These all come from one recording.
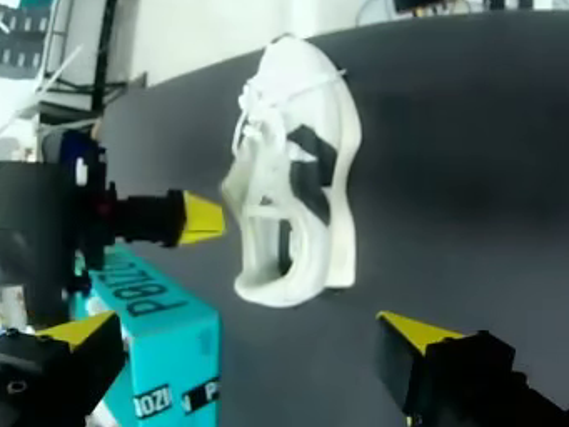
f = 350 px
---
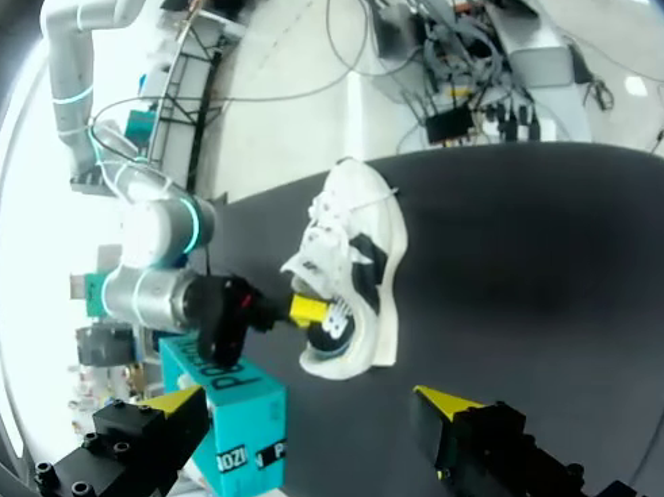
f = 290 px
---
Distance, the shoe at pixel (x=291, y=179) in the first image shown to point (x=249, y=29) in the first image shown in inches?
58.3
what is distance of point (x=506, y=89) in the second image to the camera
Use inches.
30.6
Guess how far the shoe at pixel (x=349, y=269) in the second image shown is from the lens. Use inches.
12.9
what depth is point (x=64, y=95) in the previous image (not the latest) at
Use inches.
100.0
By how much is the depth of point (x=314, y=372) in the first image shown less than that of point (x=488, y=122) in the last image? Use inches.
16.0
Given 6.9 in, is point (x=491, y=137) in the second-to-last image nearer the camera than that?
No.
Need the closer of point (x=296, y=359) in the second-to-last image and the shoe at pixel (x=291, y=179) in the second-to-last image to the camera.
shoe at pixel (x=291, y=179) in the second-to-last image
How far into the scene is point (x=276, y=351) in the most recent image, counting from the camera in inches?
21.0
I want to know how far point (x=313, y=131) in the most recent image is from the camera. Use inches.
66.0
